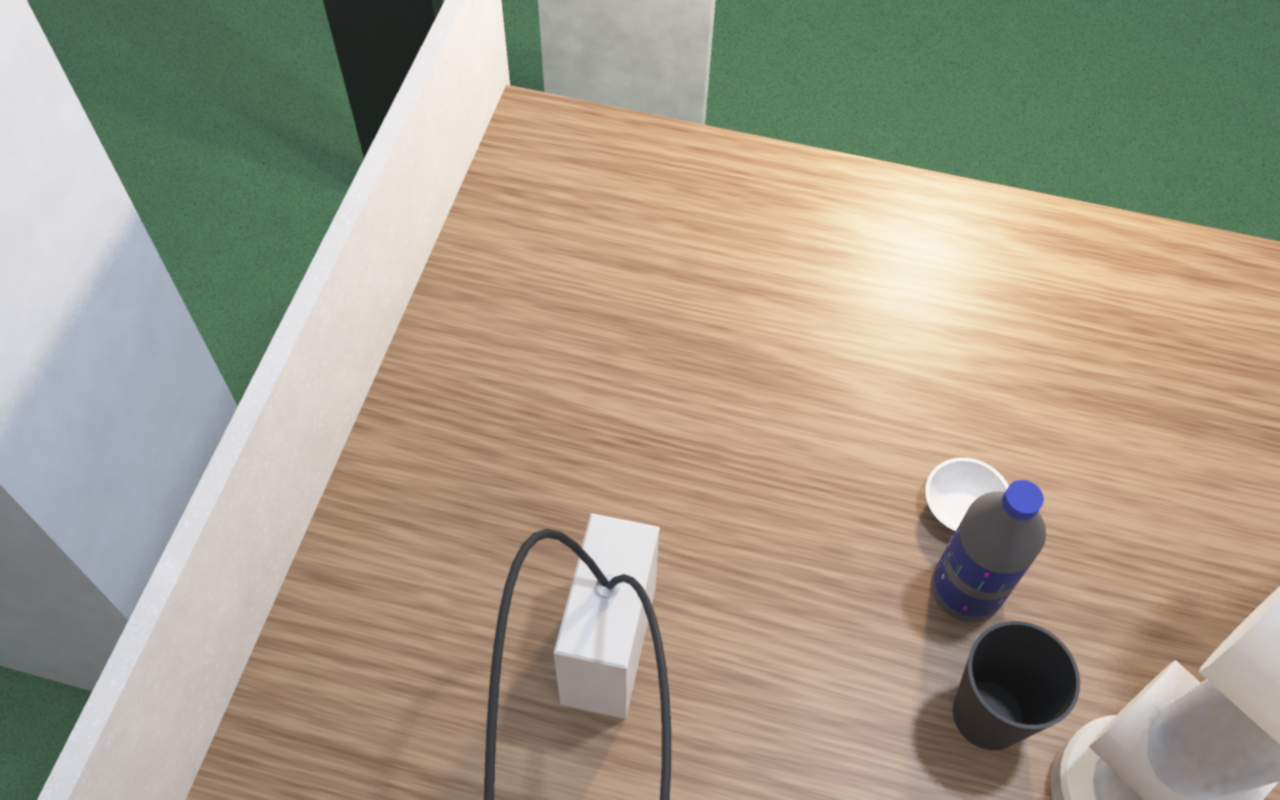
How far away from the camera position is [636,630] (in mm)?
975

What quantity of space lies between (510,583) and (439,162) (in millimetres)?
592

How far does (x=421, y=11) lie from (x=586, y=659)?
1330 millimetres

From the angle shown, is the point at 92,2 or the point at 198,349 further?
the point at 92,2

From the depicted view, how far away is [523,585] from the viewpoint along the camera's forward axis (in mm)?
1127

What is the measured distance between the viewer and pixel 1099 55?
2.67m

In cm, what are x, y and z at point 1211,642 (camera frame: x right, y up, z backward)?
(52.1, -22.1, -110.8)

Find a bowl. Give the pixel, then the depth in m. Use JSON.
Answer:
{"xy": [960, 488], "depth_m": 1.182}

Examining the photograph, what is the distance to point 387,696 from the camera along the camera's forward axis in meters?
1.07

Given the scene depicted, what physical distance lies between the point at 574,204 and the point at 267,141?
4.480 ft

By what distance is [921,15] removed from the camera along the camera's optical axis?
2727mm

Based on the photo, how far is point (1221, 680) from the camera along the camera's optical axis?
0.61 meters

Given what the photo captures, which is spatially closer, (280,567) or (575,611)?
(575,611)

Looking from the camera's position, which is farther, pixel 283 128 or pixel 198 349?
pixel 283 128

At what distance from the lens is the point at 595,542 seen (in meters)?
1.00

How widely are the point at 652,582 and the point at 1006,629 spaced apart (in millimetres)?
299

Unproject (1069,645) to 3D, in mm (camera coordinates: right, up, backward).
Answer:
(391, -223, -1105)

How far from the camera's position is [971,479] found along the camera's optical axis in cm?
118.3
